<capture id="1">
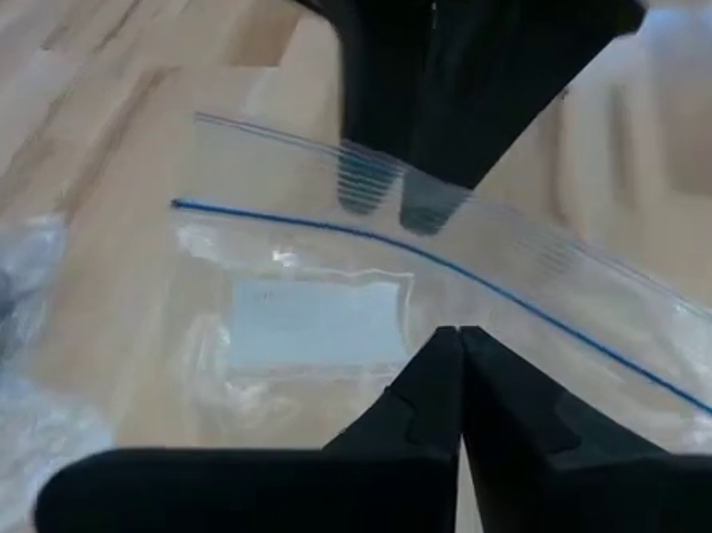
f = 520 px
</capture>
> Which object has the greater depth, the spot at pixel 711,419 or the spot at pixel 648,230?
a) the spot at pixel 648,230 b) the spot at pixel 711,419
a) the spot at pixel 648,230
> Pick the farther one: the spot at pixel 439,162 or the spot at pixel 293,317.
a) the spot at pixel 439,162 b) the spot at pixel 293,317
b) the spot at pixel 293,317
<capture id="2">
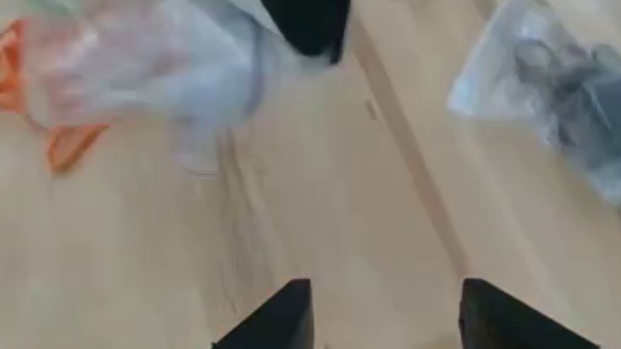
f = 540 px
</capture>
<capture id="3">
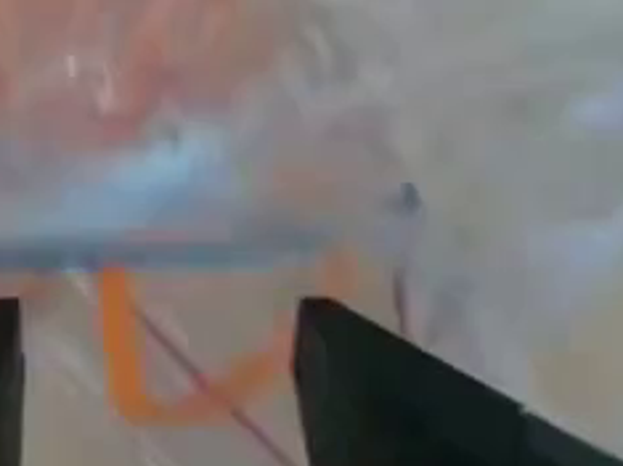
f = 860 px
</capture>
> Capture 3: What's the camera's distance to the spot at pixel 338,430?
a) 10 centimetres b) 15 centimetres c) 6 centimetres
a) 10 centimetres
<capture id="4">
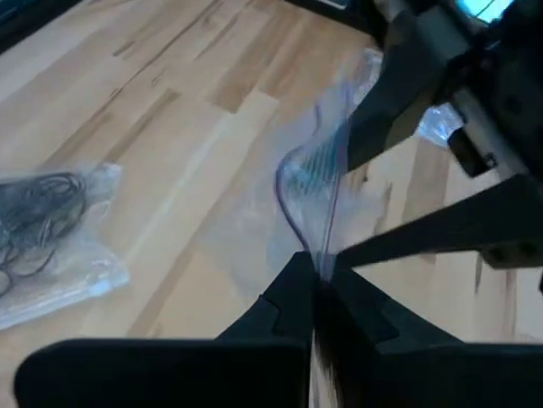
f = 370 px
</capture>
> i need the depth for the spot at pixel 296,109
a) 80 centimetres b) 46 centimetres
b) 46 centimetres
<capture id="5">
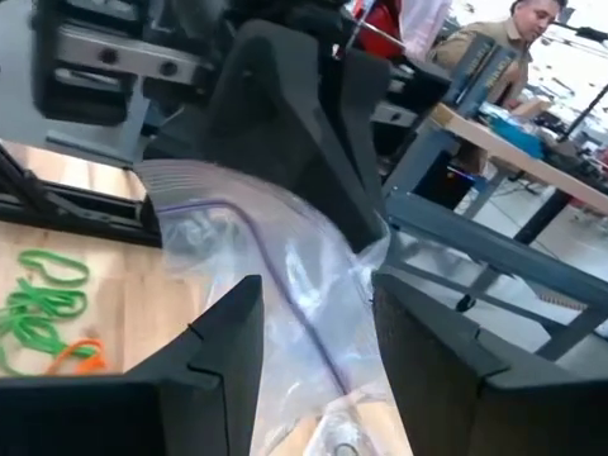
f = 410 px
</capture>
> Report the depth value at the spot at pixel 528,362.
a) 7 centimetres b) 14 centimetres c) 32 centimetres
a) 7 centimetres
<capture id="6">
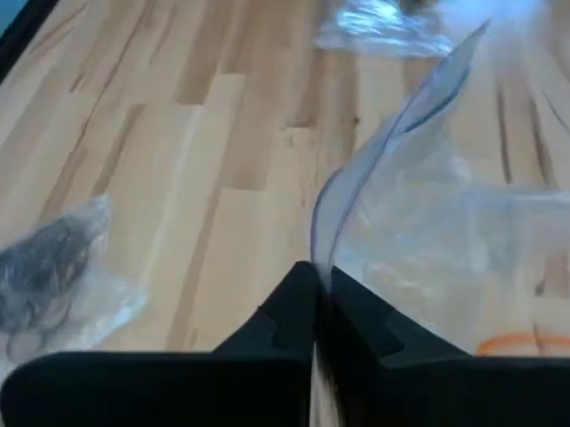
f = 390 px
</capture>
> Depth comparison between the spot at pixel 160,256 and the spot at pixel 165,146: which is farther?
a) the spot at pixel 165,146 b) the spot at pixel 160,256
a) the spot at pixel 165,146
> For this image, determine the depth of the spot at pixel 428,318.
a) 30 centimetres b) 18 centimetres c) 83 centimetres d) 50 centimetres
a) 30 centimetres
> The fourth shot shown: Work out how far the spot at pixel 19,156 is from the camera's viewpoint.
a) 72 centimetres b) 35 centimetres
b) 35 centimetres
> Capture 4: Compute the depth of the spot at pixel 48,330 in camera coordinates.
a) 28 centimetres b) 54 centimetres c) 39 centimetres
a) 28 centimetres
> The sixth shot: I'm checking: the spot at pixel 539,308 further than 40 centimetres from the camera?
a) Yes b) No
b) No
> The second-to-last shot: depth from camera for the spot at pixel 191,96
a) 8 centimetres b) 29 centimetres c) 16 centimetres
c) 16 centimetres
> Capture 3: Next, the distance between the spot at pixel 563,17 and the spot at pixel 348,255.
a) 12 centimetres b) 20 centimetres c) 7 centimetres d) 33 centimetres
c) 7 centimetres
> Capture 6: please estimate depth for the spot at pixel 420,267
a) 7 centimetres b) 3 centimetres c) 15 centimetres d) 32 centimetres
d) 32 centimetres
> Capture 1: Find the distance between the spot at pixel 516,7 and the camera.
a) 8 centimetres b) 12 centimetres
b) 12 centimetres
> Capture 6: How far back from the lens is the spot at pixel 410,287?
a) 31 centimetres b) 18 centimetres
a) 31 centimetres
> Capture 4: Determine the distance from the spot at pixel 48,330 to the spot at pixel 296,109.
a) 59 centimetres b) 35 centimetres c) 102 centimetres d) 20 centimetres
b) 35 centimetres
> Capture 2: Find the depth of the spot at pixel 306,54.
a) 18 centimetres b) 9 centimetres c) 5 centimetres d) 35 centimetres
a) 18 centimetres
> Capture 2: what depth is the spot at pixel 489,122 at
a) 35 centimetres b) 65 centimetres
a) 35 centimetres
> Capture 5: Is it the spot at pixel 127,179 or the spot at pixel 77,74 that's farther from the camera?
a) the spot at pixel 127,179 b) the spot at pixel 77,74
a) the spot at pixel 127,179
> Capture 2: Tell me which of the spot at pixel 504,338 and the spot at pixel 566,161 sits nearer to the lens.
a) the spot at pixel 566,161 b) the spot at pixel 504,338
b) the spot at pixel 504,338
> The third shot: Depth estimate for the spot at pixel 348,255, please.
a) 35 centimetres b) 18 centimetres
b) 18 centimetres
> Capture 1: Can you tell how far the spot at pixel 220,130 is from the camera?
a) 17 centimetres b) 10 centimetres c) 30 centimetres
c) 30 centimetres
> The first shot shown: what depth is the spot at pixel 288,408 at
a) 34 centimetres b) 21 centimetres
b) 21 centimetres
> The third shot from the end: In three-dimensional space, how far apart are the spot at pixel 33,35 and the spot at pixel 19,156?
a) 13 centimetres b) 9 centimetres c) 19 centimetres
c) 19 centimetres
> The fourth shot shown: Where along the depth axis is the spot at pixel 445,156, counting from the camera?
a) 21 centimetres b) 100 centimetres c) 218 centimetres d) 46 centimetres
d) 46 centimetres
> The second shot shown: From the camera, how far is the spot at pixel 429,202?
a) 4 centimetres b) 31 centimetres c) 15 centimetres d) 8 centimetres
b) 31 centimetres
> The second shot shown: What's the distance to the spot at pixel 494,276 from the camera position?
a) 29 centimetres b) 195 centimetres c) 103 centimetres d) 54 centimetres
a) 29 centimetres
